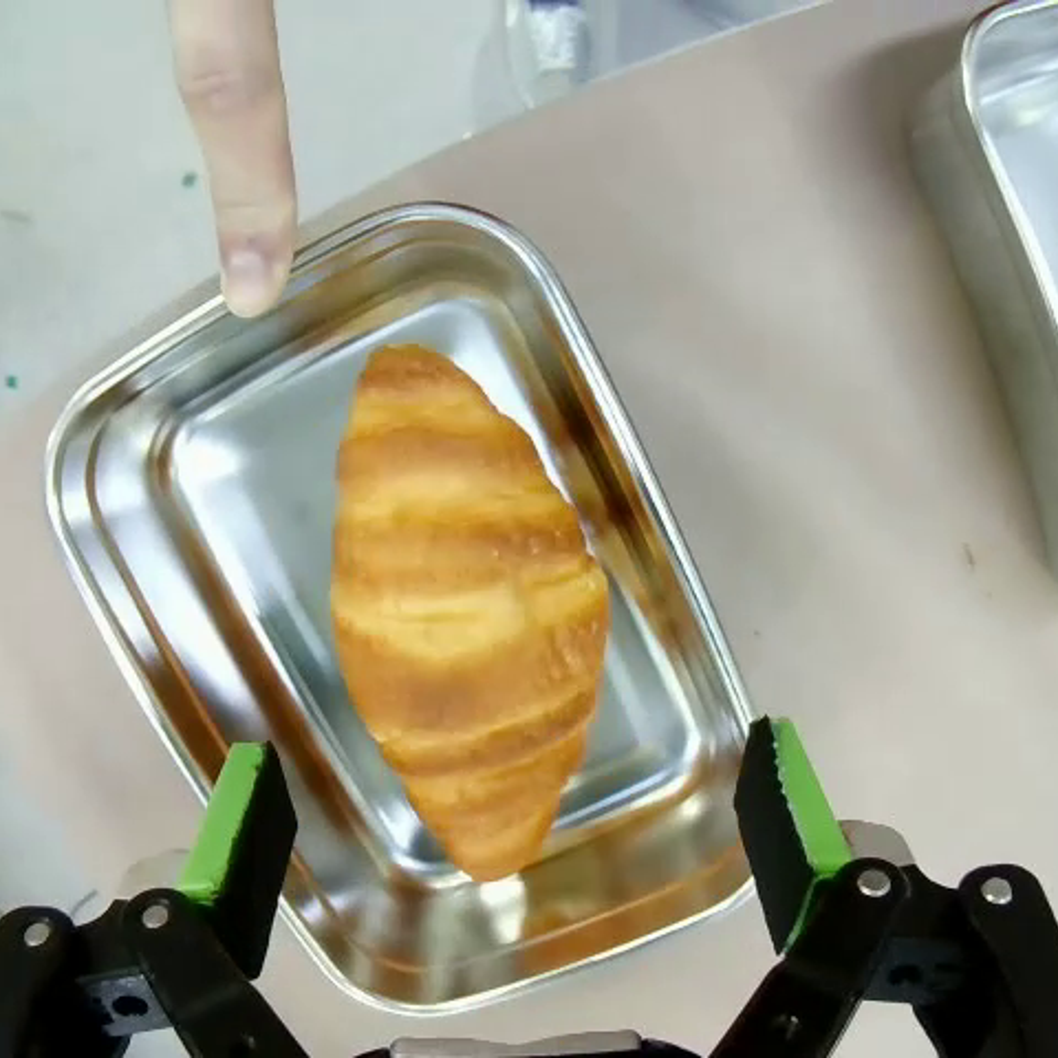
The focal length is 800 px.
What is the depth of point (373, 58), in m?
1.005
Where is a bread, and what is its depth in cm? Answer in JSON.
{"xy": [468, 609], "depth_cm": 17.9}
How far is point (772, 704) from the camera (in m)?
0.226
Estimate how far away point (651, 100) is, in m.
0.192
